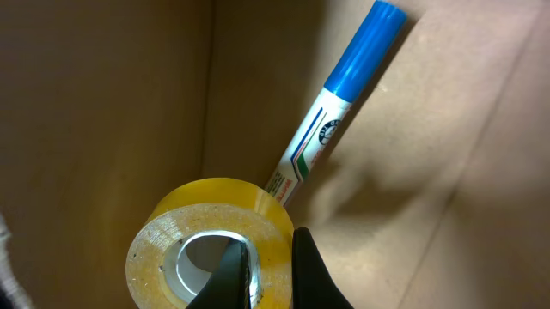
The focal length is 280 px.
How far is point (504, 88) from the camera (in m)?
0.115
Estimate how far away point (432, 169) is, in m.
0.133
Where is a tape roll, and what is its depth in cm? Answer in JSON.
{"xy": [216, 206], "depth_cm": 8.2}
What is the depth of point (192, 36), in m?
0.121
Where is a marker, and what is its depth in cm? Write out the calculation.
Position in the image: (367, 48)
Opposite edges: (320, 93), (347, 110)
Apparent span = sqrt((347 - 320)^2 + (110 - 93)^2) = 32 px
Actual span ≈ 1.4 cm
Depth = focal length * actual span / apparent span = 280 * 1.4 / 32 = 12.2 cm
